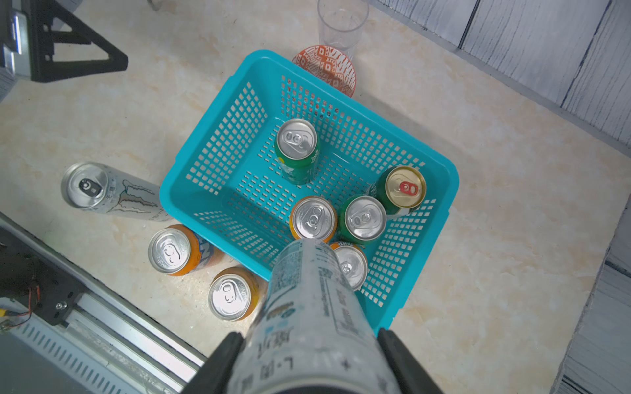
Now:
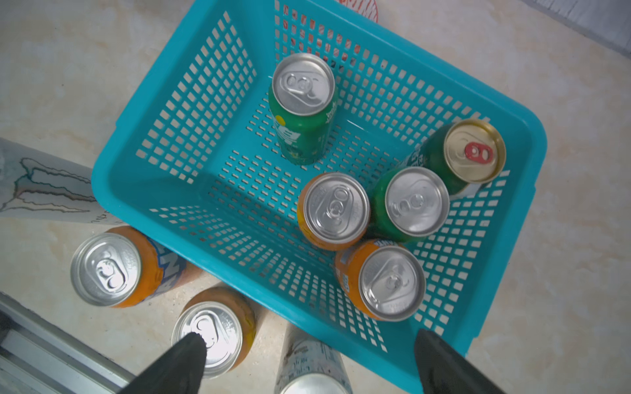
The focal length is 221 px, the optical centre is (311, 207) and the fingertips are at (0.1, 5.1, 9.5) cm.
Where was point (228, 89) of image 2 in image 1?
[247, 129]
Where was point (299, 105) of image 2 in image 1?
[293, 152]
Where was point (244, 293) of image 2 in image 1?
[253, 271]
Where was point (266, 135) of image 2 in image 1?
[272, 161]
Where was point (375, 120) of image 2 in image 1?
[352, 155]
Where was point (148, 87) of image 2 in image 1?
[197, 134]
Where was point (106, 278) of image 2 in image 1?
[168, 256]
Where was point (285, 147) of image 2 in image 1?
[285, 173]
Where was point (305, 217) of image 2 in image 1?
[294, 224]
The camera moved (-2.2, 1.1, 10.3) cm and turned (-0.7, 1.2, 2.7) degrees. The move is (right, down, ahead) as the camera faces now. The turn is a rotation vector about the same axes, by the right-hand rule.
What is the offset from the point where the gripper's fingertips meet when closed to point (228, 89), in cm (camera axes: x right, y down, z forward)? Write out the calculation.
In image 1: (247, 129)
Lens distortion: small
Corrected for the turn = (247, 129) rotated by (0.7, -1.2, -2.7) degrees = (238, 129)
Disparity in y = 129 - 89 = 40 px
Pixels from centre = 129 - 207 = -78 px
Depth = (focal length * move down - pixels from centre * move ahead) / disparity = (221 * 1.1 - (-78) * 10.3) / 40 = (243.1 - (-803.4)) / 40 = 1046.5 / 40 = 26.2 cm
Right of the camera: about -9.8 cm
Down from the camera: about -13.2 cm
Offset = (right, down, depth) - fingertips = (-9.8, -13.2, 26.2) - (0.1, 5.1, 9.5) = (-9.9, -18.3, 16.7) cm
Between the fingers? no
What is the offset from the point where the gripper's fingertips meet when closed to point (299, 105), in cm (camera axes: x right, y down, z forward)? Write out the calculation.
In image 1: (293, 152)
Lens distortion: small
Corrected for the turn = (293, 152) rotated by (0.7, -1.2, -2.7) degrees = (286, 150)
Disparity in y = 150 - 105 = 45 px
Pixels from centre = 150 - 207 = -57 px
Depth = (focal length * move down - pixels from centre * move ahead) / disparity = (221 * 1.1 - (-57) * 10.3) / 45 = (243.1 - (-587.1)) / 45 = 830.2 / 45 = 18.4 cm
Right of the camera: about -1.0 cm
Down from the camera: about -8.0 cm
Offset = (right, down, depth) - fingertips = (-1.0, -8.0, 18.4) - (0.1, 5.1, 9.5) = (-1.1, -13.1, 8.9) cm
Between the fingers? no
